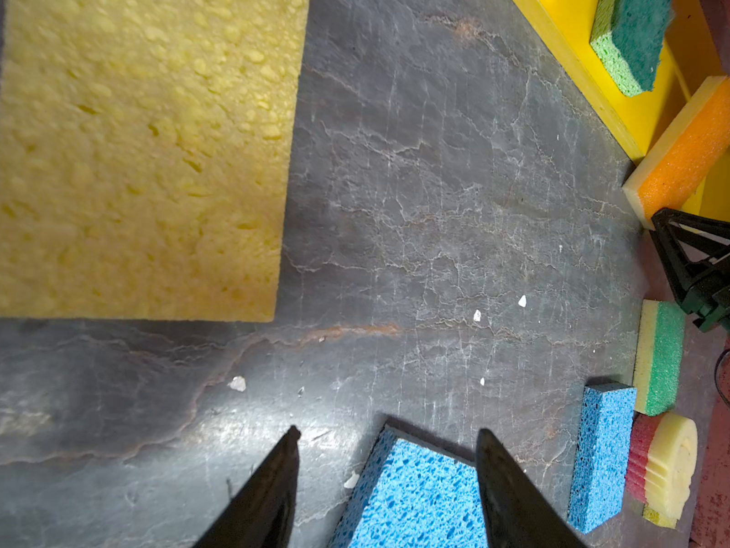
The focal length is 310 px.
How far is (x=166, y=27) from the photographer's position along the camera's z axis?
0.100 m

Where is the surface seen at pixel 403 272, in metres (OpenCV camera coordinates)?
(0.022, -0.001, 0.168)

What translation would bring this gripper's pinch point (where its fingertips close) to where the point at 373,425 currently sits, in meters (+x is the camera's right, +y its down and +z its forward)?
(-0.001, 0.026, 0.072)

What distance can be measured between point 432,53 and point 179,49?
0.407 feet

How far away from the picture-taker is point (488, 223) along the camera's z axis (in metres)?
0.197

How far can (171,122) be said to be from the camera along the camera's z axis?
0.338 feet

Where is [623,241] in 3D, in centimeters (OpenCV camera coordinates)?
(26.0, -3.1, 29.0)

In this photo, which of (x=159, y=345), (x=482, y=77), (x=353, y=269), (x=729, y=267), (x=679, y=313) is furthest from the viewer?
(x=679, y=313)

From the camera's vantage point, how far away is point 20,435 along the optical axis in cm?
10.5

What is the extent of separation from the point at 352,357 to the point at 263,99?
112 mm

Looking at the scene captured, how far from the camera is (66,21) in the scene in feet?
0.298

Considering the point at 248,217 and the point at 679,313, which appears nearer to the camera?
the point at 248,217

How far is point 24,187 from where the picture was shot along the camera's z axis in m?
0.090

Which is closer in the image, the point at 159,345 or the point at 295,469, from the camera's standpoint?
the point at 295,469

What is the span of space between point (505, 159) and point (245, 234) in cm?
17.2

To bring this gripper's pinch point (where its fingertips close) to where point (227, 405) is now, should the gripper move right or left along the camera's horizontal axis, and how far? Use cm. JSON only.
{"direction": "left", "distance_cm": 6.2}

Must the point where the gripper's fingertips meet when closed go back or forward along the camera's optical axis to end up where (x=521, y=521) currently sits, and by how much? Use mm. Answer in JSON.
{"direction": "back", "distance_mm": 33}

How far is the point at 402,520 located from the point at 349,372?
3.17 inches

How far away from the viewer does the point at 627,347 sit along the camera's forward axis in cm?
31.2

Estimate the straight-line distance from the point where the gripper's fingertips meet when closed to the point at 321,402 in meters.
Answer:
0.063

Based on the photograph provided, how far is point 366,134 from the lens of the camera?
0.498 feet

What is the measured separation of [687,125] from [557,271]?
0.605ft

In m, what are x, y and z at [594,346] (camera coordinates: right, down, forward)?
(0.217, 0.064, 0.276)

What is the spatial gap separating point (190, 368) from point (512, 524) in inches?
4.61

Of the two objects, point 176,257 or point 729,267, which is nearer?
point 176,257

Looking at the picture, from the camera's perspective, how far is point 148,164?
0.101m

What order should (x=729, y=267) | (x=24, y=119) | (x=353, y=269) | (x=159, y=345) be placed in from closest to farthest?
(x=24, y=119)
(x=159, y=345)
(x=353, y=269)
(x=729, y=267)
